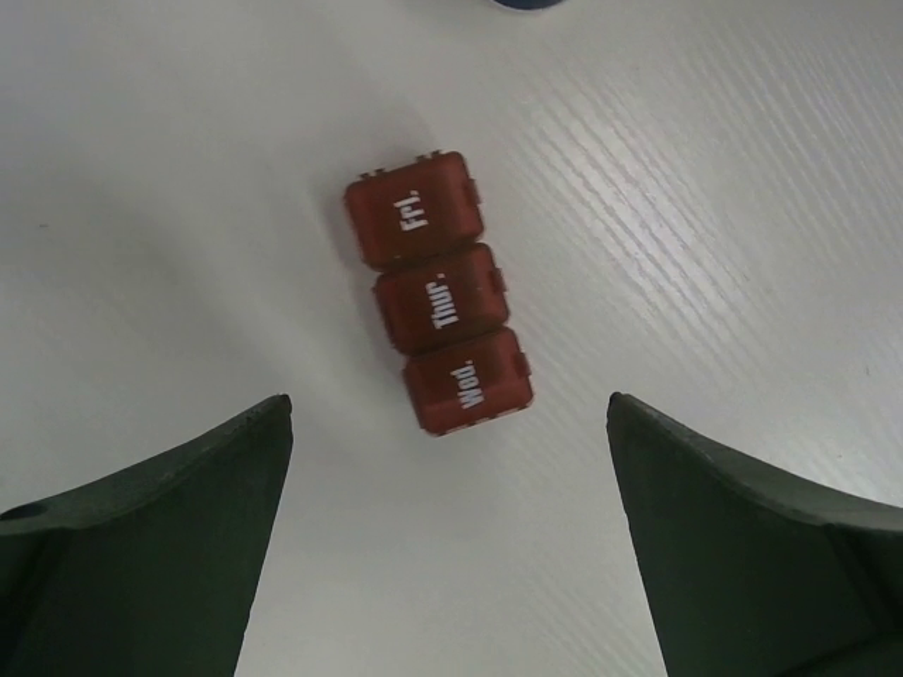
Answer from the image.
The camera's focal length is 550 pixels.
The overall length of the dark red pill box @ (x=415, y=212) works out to 4 centimeters.
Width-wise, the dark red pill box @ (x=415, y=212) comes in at 3 centimeters.
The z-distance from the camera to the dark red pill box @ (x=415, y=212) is 17 centimeters.
